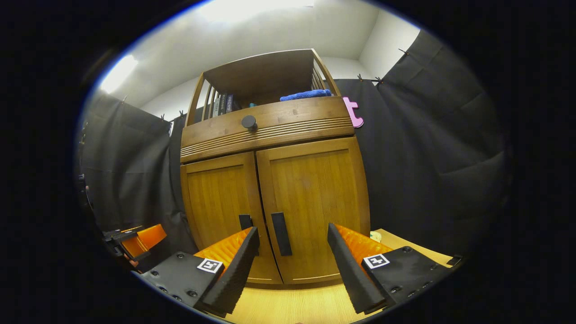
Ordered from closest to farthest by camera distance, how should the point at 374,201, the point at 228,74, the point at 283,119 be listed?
the point at 283,119
the point at 228,74
the point at 374,201

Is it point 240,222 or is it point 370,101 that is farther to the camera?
point 370,101

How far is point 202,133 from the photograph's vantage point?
1.304 ft

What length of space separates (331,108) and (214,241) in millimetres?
589

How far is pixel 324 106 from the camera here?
383 mm

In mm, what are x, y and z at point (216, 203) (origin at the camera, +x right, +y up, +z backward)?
(-209, -123, -362)

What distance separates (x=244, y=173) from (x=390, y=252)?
0.36m

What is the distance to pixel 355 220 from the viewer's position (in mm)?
317

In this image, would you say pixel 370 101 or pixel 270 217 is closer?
pixel 270 217

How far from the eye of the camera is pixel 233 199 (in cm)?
36.2

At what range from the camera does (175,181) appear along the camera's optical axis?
917mm

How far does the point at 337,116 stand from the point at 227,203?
417 mm

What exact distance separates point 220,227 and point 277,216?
0.623 ft

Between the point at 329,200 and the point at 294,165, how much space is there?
13.0 cm

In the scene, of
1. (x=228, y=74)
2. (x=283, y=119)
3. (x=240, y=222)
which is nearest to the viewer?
(x=240, y=222)

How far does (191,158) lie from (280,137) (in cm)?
29.0

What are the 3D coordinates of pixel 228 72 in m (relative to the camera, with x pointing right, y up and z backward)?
(-0.318, 0.553, -0.551)

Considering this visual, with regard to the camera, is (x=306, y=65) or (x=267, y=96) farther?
(x=267, y=96)

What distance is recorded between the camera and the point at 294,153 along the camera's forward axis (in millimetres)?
360

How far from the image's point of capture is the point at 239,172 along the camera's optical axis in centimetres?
37.2

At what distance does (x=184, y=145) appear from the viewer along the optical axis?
390 mm

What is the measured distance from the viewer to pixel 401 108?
0.79 m

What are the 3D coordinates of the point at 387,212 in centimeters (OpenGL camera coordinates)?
(68.8, -37.6, -78.6)
